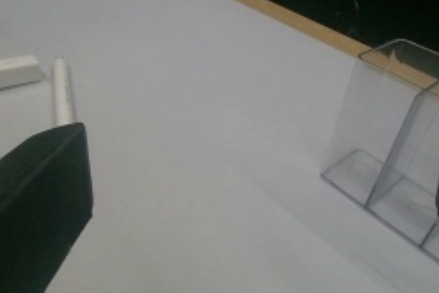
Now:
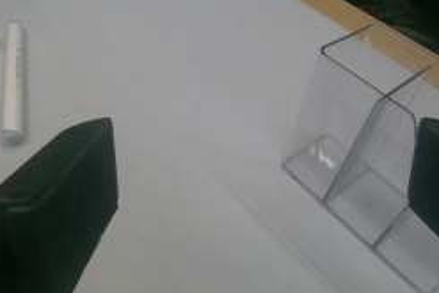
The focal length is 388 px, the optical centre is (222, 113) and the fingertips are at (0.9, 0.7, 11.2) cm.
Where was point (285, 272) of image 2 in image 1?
[339, 269]
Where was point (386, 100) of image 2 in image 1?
[425, 94]
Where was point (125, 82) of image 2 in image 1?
[163, 107]
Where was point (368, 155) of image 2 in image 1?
[402, 165]
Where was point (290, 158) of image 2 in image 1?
[328, 170]
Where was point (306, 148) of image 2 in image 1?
[342, 160]
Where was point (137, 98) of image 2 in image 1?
[176, 120]
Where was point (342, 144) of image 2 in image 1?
[375, 156]
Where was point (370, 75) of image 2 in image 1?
[406, 76]
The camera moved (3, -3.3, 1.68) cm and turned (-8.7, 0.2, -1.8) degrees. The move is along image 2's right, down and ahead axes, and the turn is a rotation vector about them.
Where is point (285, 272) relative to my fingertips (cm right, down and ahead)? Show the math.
Same point in image 1: (339, 269)
Lens distortion: small
Without the rotation = (339, 269) rotated by (8.7, -0.2, 1.8) degrees = (328, 207)
Parallax in y = 207 - 272 = -65 px
Pixels from centre = 207 - 113 = 94 px
Depth = (focal length · move down - pixels from centre · move ahead) / parallax = (388 · (-3.3) - 94 · 1.68) / (-65) = (-1280.4 - 157.92) / (-65) = -1438.32 / (-65) = 22.1 cm
Right of the camera = (x - centre x) · depth / focal length = (285 - 222) · 22.1 / 388 = 3.6 cm
Down from the camera = (y - centre y) · depth / focal length = (272 - 113) · 22.1 / 388 = 9.1 cm
From the fingertips = (right, down, depth) - fingertips = (3.6, 9.1, 22.1) - (0.9, 0.7, 11.2) = (2.7, 8.4, 10.9) cm
Between the fingers? no
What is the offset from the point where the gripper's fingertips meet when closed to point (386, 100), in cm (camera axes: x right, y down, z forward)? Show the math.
Same point in image 1: (425, 94)
Lens distortion: small
Without the rotation = (425, 94) rotated by (8.7, -0.2, 1.8) degrees = (428, 41)
Parallax in y = 41 - 100 = -59 px
Pixels from centre = 41 - 113 = -72 px
Depth = (focal length · move down - pixels from centre · move ahead) / parallax = (388 · (-3.3) - (-72) · 1.68) / (-59) = (-1280.4 - (-120.96)) / (-59) = -1159.44 / (-59) = 19.7 cm
Right of the camera = (x - centre x) · depth / focal length = (386 - 222) · 19.7 / 388 = 8.3 cm
Down from the camera = (y - centre y) · depth / focal length = (100 - 113) · 19.7 / 388 = -0.7 cm
From the fingertips = (right, down, depth) - fingertips = (8.3, -0.7, 19.7) - (0.9, 0.7, 11.2) = (7.4, -1.4, 8.5) cm
Between the fingers? no
